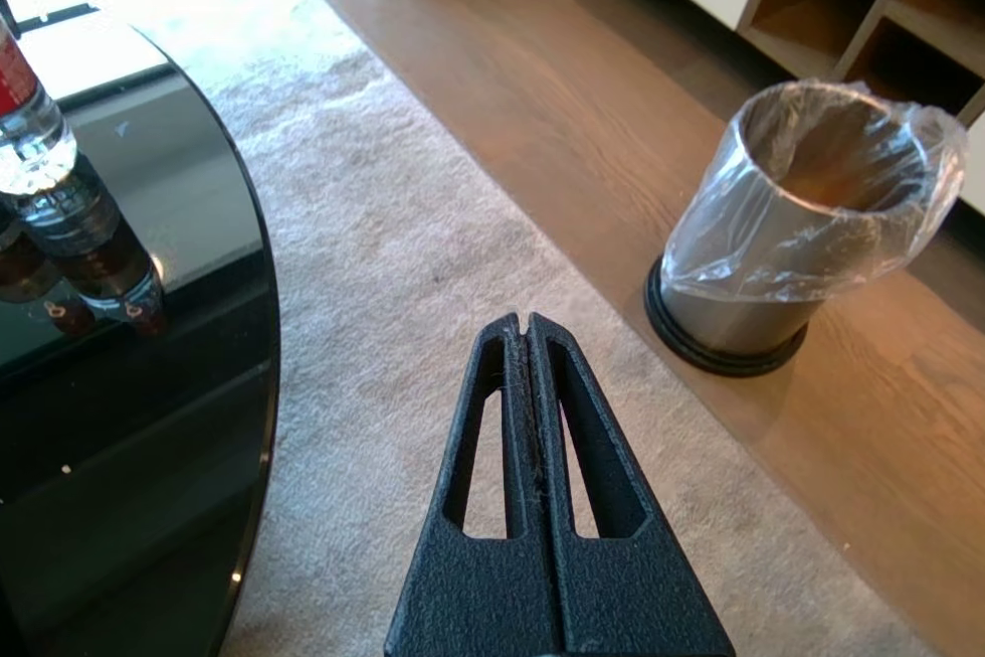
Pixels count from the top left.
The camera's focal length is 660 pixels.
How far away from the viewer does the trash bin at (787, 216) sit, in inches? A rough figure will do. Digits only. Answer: 25
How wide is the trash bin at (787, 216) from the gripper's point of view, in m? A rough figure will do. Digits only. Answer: 0.20
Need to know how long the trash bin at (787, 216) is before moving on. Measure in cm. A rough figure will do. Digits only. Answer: 36
